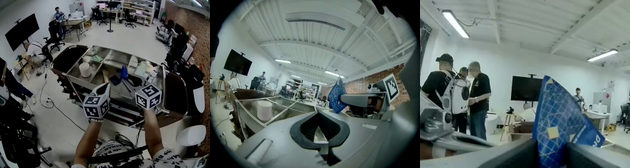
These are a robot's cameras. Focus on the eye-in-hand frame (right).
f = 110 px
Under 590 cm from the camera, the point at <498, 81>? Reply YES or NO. YES
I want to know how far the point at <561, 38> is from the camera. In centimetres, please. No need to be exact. 280 cm
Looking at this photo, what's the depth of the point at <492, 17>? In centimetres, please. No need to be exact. 215 cm
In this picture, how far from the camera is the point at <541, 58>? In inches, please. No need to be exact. 141 in
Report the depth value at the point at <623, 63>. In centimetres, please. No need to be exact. 313 cm
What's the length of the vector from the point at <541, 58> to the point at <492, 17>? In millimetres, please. 1973 mm
